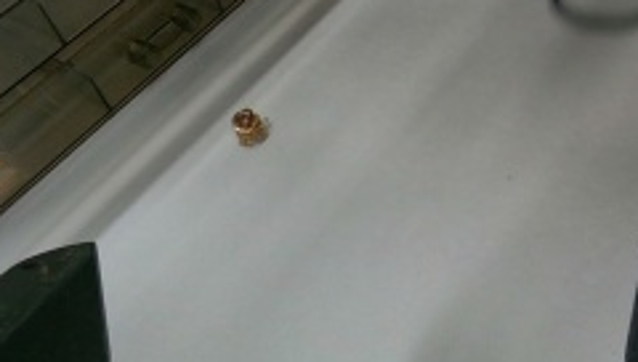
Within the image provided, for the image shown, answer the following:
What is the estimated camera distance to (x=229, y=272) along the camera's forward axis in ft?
0.63

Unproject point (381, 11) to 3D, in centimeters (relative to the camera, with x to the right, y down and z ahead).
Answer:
(2.8, -7.6, 26.5)

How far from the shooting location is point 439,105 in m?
0.22

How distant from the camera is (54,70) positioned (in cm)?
22.4

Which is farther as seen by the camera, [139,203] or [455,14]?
[455,14]

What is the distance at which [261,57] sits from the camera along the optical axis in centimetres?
26.0

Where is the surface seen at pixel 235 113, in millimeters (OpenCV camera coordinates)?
(-33, -26, 229)

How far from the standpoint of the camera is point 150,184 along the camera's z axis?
224 millimetres

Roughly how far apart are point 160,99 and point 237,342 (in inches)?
4.84

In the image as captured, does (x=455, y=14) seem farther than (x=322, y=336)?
Yes

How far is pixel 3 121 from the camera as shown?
0.708 feet

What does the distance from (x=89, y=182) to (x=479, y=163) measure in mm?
151

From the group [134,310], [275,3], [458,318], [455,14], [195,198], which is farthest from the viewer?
[275,3]

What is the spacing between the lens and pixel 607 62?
0.22 m

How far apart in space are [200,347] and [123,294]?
0.121 ft

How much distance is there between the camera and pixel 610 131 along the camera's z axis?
20.2 cm

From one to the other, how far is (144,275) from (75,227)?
1.57 inches
